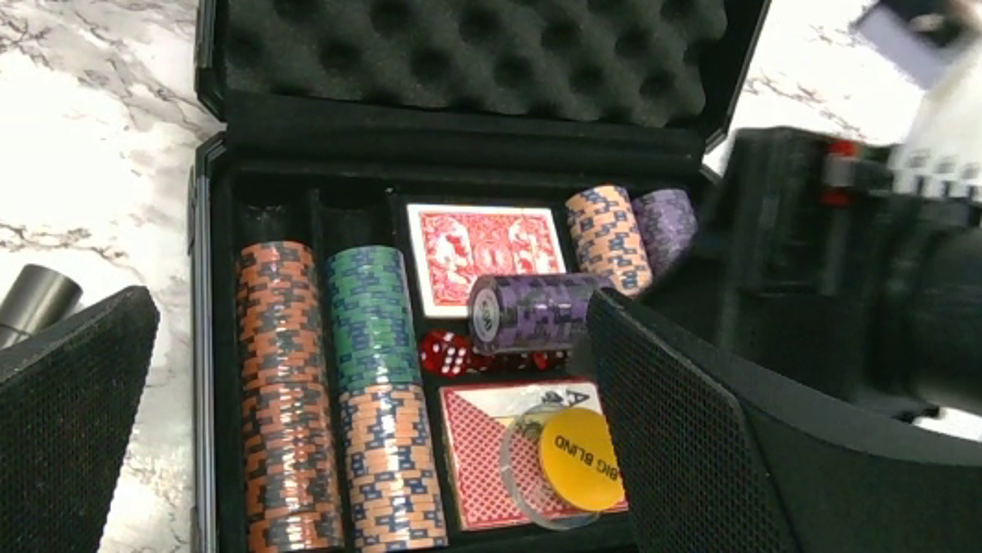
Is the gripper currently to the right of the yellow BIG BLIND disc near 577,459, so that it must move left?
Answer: nope
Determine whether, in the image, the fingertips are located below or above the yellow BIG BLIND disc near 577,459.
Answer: above
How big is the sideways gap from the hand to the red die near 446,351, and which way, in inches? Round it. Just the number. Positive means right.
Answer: 1
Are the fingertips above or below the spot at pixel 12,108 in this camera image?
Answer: below
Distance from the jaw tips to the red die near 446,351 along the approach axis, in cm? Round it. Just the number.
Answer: 10
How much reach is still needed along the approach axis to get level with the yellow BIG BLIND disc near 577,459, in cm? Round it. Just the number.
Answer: 5
